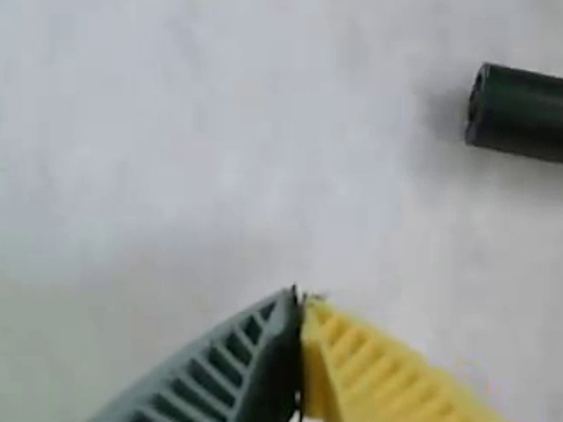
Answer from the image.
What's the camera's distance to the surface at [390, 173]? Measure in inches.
That's 6.2 inches.
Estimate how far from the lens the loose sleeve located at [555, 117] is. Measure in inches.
Estimated at 5.7 inches.
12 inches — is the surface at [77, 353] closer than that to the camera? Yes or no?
Yes
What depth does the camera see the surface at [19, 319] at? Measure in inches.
The depth is 6.1 inches.
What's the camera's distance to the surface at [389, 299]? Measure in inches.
Around 6.0 inches.
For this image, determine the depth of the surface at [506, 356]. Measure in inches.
Somewhere near 5.9 inches.
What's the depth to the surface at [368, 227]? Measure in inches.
About 6.1 inches.
